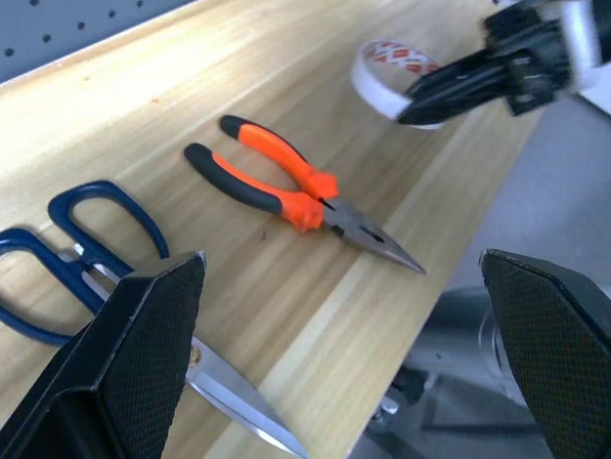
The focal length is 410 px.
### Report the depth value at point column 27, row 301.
It's roughly 0.196 m from the lens.

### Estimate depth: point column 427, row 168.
The camera is 0.309 m from point column 427, row 168.

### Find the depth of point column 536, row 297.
Roughly 0.080 m from the viewpoint.

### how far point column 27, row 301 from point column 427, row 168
About 0.270 m apart.

